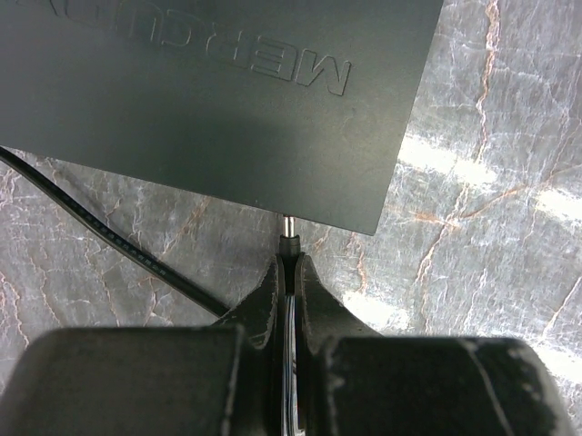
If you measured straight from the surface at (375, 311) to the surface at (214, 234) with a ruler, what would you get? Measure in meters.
They're about 0.079 m apart.
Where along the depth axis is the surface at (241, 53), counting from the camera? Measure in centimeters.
It's roughly 11.4 cm from the lens.
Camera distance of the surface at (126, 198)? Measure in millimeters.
Close to 144 mm.
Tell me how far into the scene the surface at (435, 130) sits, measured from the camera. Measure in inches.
It's 5.8 in away.
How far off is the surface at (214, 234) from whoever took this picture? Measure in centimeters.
Its depth is about 14.9 cm.
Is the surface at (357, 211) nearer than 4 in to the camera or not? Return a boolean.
False
